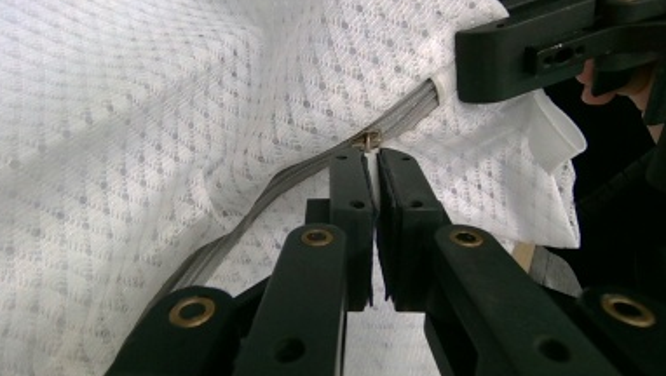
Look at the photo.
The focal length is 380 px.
the point at (239, 176) camera depth (millimeters)	123
front-most of the point at (645, 6), the point at (373, 342)	point at (645, 6)
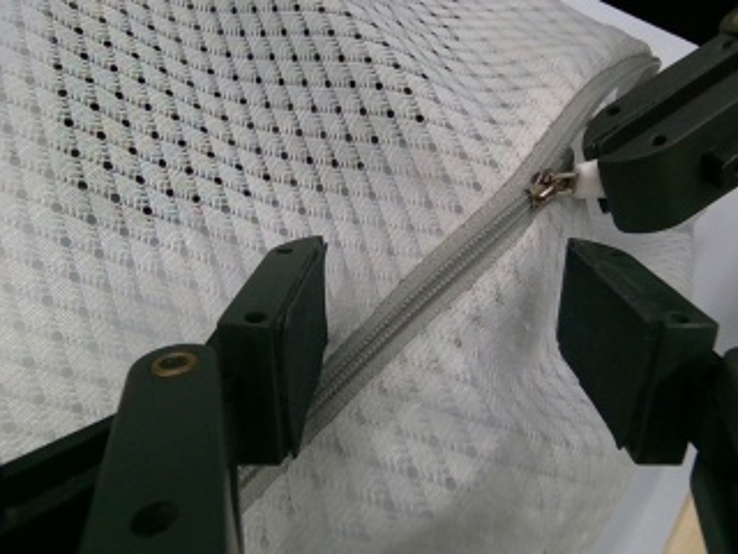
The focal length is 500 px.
the point at (704, 437) camera depth (millimeters)	68
front-most of the point at (21, 285), the point at (280, 331)	point at (280, 331)
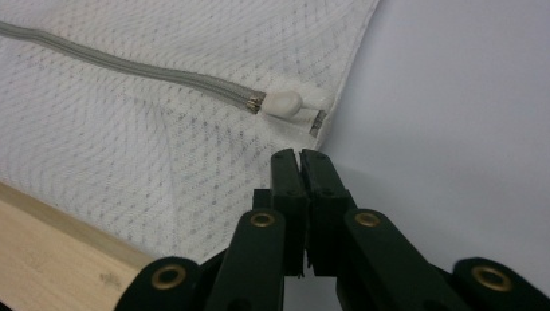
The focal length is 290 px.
the point at (35, 78) camera depth (millimeters)	177
front-most of the point at (14, 23), the point at (201, 48)	point at (201, 48)
